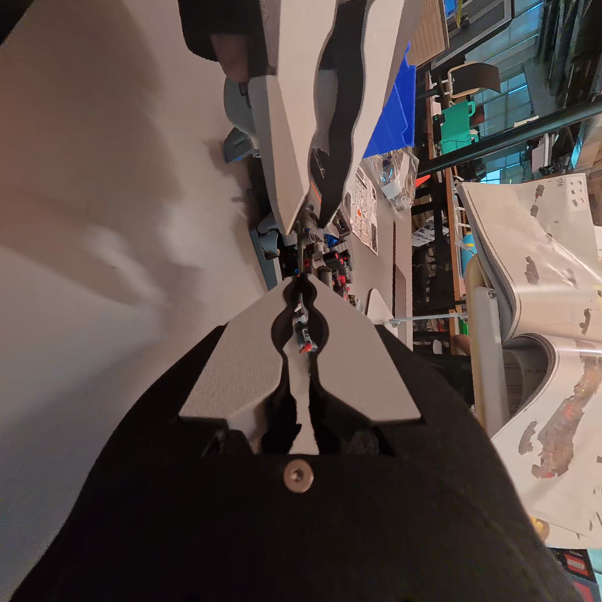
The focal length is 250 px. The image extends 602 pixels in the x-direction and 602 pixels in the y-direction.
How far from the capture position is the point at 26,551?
111 mm

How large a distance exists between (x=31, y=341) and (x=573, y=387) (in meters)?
0.48

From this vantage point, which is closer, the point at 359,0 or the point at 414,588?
the point at 414,588

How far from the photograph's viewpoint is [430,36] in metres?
0.59

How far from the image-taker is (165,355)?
6.52 inches

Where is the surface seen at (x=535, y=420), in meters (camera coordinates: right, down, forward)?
(0.272, 0.138, 0.292)

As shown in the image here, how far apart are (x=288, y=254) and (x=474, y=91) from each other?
10.518ft

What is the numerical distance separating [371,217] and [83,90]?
0.45 metres

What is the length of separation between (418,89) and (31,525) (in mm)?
3091

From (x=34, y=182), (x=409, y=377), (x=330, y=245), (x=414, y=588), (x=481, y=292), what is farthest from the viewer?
(x=481, y=292)

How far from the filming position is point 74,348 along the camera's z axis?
0.13 meters

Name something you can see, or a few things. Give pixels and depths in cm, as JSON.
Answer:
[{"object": "open instruction booklet", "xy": [537, 293], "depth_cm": 32.7}, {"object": "model", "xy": [335, 260], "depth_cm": 24.3}]

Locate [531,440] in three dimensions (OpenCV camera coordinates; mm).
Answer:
(276, 168, 302)

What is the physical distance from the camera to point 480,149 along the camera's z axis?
0.86 meters

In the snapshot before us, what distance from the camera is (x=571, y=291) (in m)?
0.33

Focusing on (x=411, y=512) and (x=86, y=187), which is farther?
(x=86, y=187)

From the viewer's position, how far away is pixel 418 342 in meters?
2.24

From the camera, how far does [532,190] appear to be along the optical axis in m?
0.40
